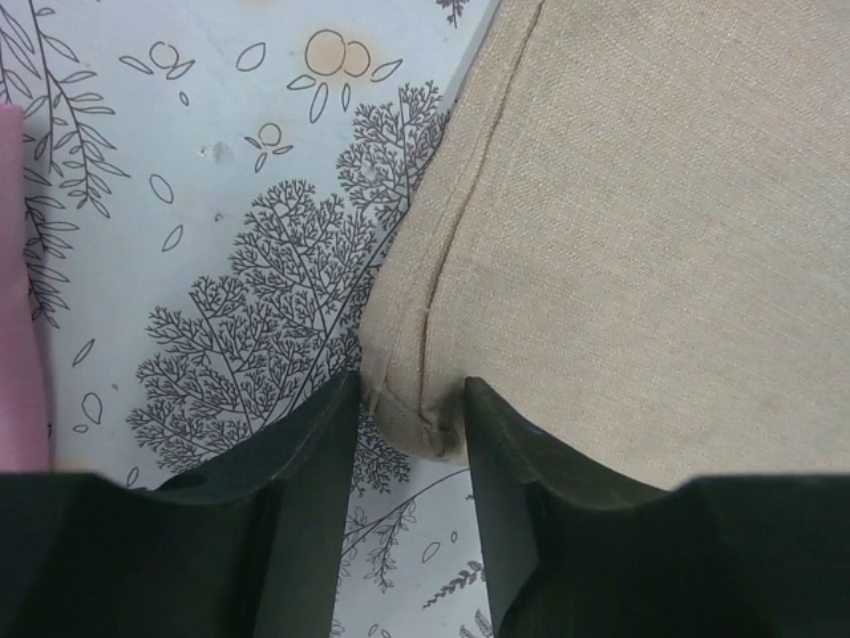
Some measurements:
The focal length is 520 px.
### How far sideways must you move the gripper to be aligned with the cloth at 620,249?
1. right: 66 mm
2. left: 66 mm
1

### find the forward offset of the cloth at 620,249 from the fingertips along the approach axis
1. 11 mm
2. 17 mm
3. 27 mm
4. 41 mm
4

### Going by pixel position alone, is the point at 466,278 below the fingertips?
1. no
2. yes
1

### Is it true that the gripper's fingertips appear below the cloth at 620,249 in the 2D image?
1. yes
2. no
1

